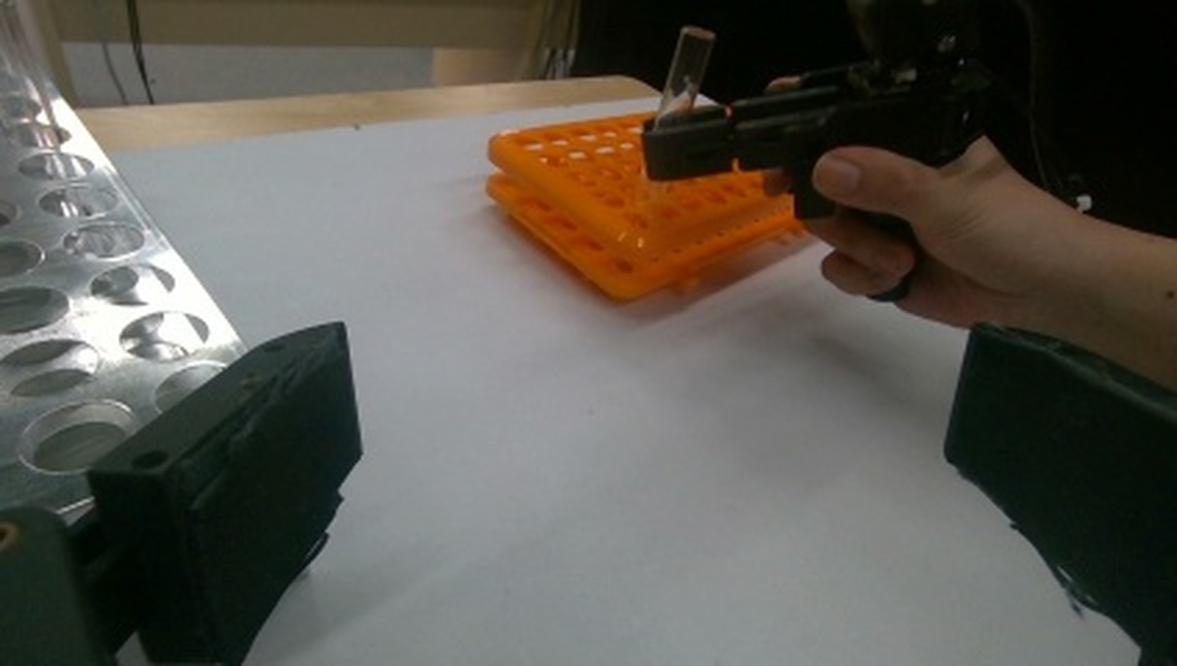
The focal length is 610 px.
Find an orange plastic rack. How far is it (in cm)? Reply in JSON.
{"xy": [639, 231], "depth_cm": 29.8}
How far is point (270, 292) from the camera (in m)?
0.28
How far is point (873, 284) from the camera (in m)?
0.29
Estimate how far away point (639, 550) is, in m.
0.22
